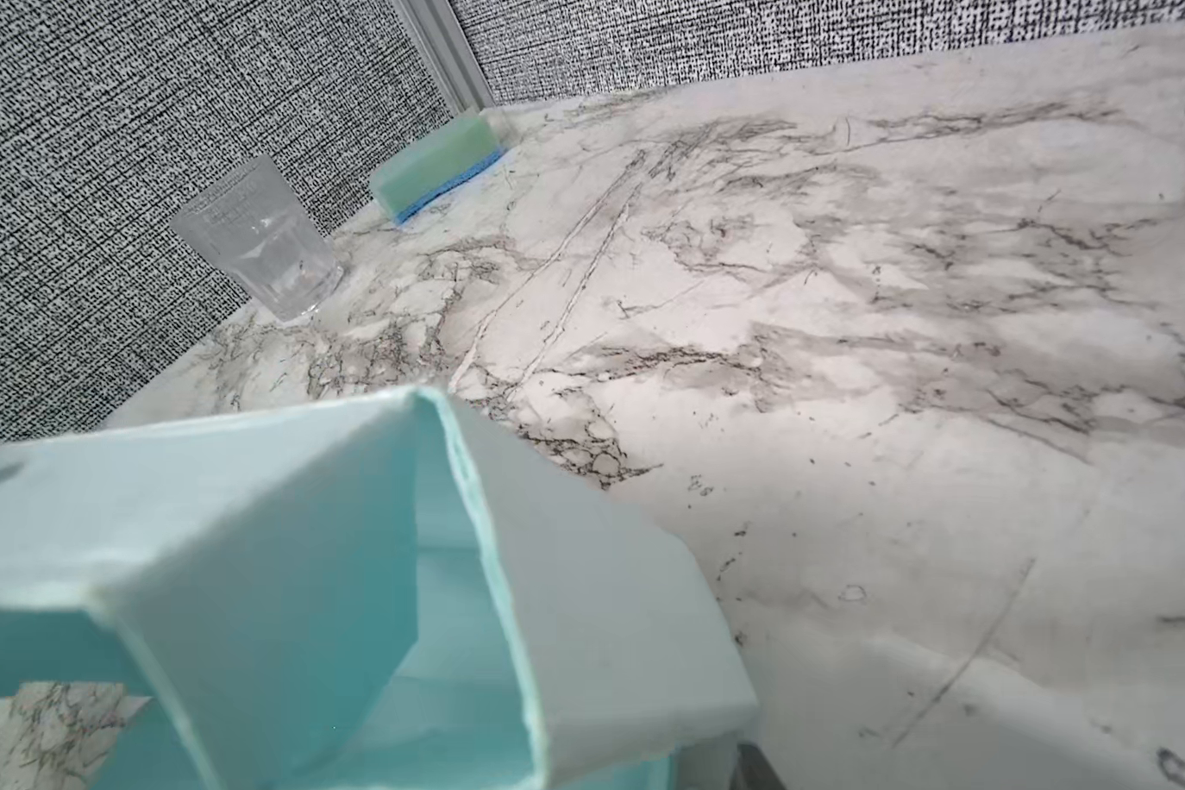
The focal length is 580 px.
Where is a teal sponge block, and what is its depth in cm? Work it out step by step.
Location: (459, 150)
Edge pixels: (378, 201), (490, 129)
Size in pixels = √((490 − 378)² + (201 − 129)²) = 133 px
Physical size ≈ 10.9 cm
Distance from the camera = focal length × physical size ÷ size in pixels = 580 × 10.9 ÷ 133 = 47.5 cm
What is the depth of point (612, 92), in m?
0.489
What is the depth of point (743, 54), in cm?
42.9
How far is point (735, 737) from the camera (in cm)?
13.9
